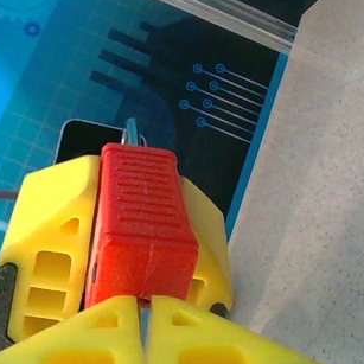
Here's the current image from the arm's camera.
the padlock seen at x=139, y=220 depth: 3.9 in.
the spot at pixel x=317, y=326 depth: 16.7 in.
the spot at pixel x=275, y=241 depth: 22.4 in.
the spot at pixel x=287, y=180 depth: 23.8 in.
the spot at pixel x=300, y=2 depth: 31.1 in.
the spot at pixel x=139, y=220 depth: 3.9 in.
